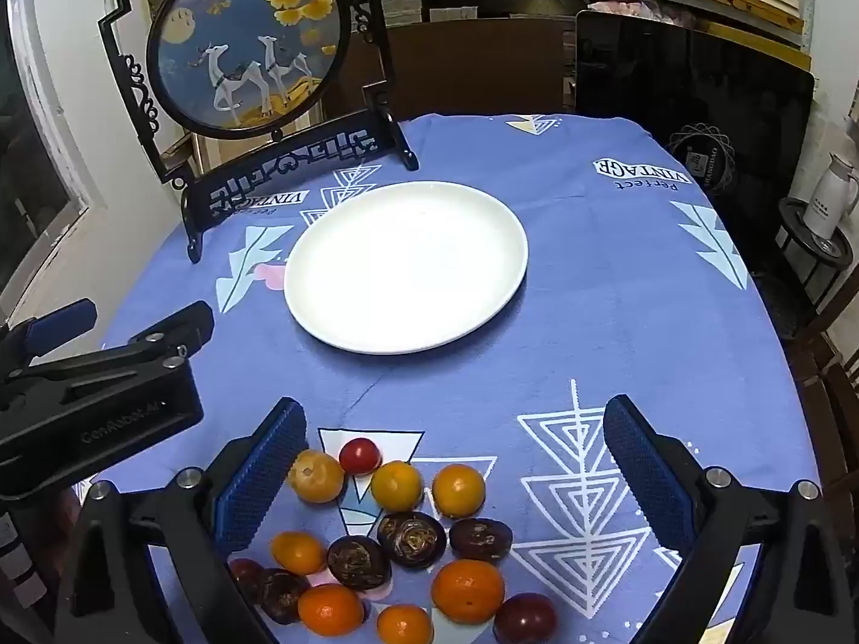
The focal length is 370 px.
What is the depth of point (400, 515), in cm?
21.9
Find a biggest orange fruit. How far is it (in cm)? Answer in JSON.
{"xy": [468, 587], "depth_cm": 16.9}
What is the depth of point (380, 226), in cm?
44.7
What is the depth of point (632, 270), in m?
0.365
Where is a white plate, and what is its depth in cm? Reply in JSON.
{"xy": [408, 267], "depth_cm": 39.6}
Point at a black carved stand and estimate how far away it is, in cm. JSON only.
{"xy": [368, 131], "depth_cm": 55.4}
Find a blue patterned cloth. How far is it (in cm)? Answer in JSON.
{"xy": [639, 299], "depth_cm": 34.0}
